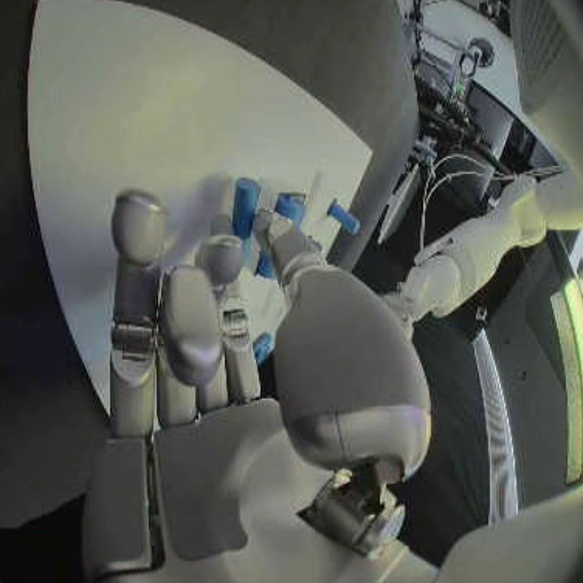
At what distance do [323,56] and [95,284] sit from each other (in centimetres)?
20.9

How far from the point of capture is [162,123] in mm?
74

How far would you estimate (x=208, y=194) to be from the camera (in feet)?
0.396

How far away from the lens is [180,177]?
99 millimetres

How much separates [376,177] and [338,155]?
217mm

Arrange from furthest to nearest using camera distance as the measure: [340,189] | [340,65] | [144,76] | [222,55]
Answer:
[340,189], [340,65], [222,55], [144,76]

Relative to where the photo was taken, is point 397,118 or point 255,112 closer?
point 255,112

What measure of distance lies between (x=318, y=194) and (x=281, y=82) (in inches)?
5.08

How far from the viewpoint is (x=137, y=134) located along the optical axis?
6.7 centimetres

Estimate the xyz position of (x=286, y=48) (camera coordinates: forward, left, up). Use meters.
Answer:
(0.100, -0.002, 0.126)

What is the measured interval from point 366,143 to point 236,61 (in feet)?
0.818

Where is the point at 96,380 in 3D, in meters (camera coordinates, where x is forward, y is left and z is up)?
(0.113, 0.154, -0.061)

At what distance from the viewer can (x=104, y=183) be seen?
6.6 centimetres

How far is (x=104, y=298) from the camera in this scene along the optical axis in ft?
0.306

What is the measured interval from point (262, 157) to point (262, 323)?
0.708 ft

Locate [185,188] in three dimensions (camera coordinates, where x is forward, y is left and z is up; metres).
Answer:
(0.105, 0.061, 0.049)

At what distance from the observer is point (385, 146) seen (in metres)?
0.346

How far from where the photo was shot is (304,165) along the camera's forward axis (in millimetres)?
185

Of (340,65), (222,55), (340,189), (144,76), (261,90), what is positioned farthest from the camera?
(340,189)

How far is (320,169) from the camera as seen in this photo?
0.210m

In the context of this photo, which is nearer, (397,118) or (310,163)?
(310,163)

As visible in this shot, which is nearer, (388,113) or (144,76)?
(144,76)

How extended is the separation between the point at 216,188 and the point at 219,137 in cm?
2.8
